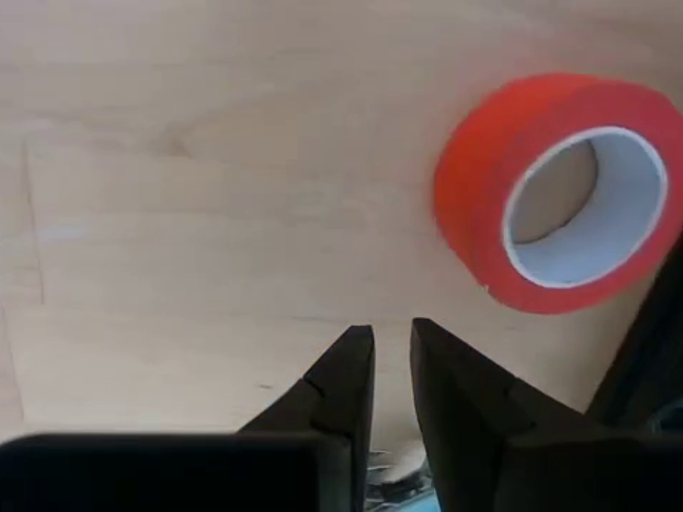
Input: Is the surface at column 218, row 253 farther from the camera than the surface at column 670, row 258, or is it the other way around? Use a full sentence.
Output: Depth comparison of the surface at column 218, row 253 and the surface at column 670, row 258: the farther is the surface at column 670, row 258.
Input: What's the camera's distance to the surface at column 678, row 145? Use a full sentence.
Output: In this image, the depth of the surface at column 678, row 145 is roughly 121 millimetres.
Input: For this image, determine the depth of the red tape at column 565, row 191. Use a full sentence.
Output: In camera coordinates, the red tape at column 565, row 191 has a depth of 144 millimetres.
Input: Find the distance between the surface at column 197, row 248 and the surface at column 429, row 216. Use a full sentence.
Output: The distance from the surface at column 197, row 248 to the surface at column 429, row 216 is 69 millimetres.
